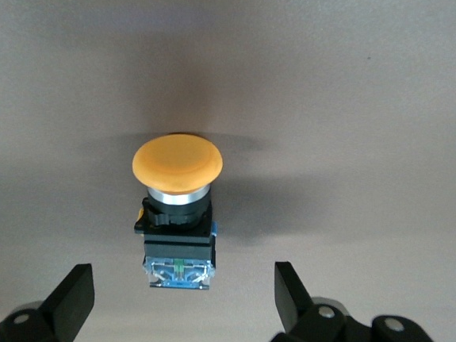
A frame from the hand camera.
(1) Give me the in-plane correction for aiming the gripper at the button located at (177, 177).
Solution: 0.1 cm to the left and 5.4 cm up.
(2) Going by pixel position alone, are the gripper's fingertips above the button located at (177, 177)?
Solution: No.
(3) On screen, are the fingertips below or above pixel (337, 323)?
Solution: Above.
